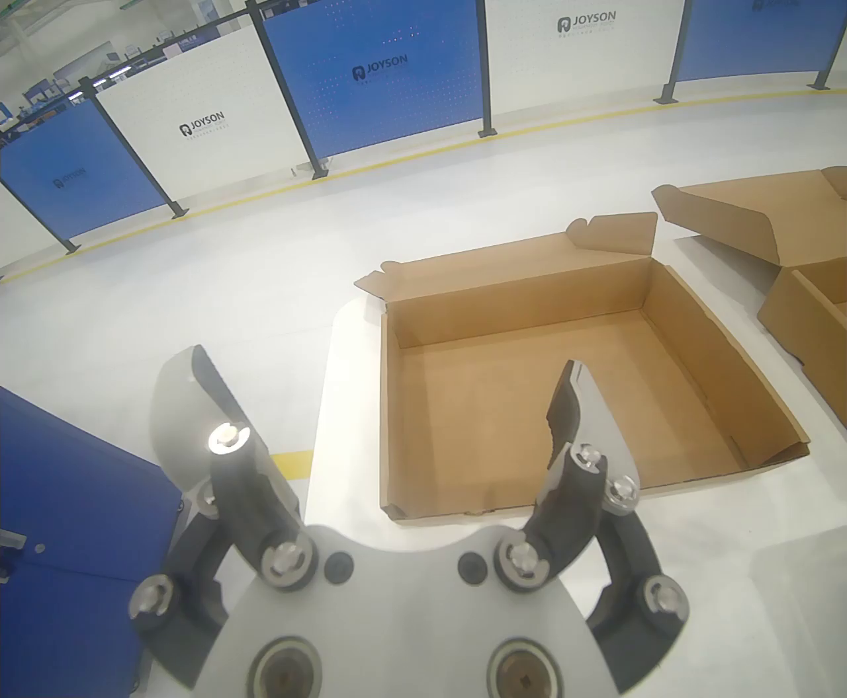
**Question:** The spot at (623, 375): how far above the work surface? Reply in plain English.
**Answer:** The spot at (623, 375) is 0 mm above the work surface.

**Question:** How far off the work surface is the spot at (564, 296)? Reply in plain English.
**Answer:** Relative to the work surface, the height of the spot at (564, 296) is 34 mm.

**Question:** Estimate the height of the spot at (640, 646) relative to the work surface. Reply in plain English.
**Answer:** Relative to the work surface, the height of the spot at (640, 646) is 228 mm.

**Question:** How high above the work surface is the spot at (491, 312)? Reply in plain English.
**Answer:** The spot at (491, 312) is 30 mm above the work surface.

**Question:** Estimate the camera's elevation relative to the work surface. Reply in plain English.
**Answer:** The camera is 312 mm above the work surface.

